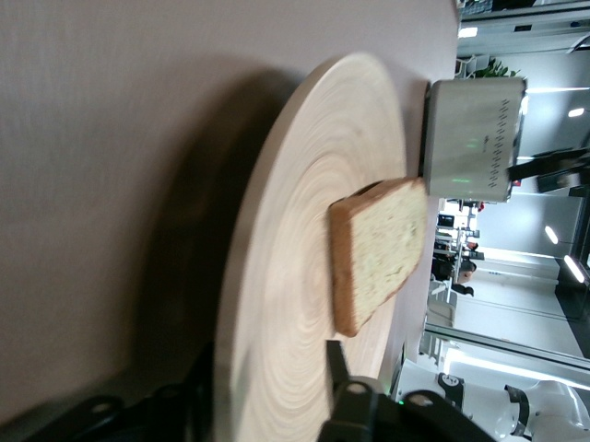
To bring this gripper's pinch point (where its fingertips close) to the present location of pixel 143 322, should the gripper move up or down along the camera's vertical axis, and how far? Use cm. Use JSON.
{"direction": "up", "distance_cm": 2.5}

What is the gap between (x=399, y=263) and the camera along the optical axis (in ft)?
1.135

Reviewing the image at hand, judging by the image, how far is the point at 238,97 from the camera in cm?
17.2

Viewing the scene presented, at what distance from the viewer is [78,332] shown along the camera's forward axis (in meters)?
0.114

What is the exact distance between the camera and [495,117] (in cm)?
66.7

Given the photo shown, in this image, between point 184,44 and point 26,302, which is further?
point 184,44

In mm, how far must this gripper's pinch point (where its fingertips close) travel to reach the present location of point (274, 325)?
31

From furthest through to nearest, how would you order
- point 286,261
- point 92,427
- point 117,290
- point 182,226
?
point 286,261, point 182,226, point 117,290, point 92,427

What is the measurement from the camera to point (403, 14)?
0.464 m

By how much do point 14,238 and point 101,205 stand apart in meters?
0.026

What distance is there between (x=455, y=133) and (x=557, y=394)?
1.909 feet

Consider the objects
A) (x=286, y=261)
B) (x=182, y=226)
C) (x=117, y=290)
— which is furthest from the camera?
(x=286, y=261)

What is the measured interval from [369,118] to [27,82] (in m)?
0.222

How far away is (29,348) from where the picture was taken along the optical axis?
0.332 ft

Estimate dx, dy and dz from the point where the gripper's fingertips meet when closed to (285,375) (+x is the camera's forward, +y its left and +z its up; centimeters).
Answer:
(5.0, -0.3, -2.8)

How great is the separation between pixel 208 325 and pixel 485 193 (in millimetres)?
687

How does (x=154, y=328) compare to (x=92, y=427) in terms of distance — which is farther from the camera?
(x=154, y=328)

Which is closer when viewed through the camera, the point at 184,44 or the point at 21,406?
the point at 21,406

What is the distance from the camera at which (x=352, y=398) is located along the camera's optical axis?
11.1 cm

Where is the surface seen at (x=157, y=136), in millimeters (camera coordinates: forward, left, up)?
(133, 52, 33)

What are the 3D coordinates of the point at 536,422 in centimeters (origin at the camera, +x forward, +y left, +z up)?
(73.6, -49.6, -41.0)

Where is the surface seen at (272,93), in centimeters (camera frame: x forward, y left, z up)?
(19.8, 1.4, 7.3)

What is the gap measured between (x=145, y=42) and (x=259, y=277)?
9.7cm

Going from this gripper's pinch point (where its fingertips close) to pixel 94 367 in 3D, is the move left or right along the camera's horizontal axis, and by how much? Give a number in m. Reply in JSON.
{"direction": "left", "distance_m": 0.059}

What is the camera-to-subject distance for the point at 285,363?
0.213m

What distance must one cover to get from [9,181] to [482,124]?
29.41 inches

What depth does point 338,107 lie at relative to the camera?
214 millimetres
